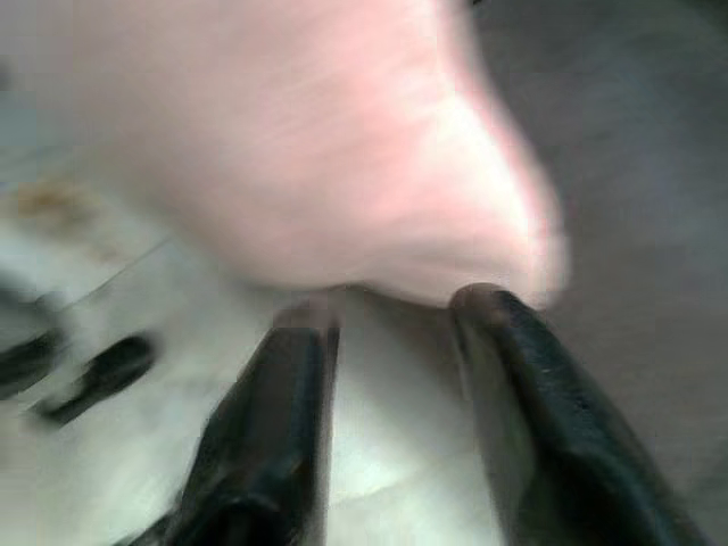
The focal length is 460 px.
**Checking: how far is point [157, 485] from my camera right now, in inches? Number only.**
26.2

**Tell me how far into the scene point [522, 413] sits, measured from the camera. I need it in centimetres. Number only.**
6.3

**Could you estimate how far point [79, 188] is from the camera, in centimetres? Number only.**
88.3

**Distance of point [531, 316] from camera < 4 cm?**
no

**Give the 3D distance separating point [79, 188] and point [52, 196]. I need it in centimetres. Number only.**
4.8

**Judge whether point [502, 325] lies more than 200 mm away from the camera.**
no

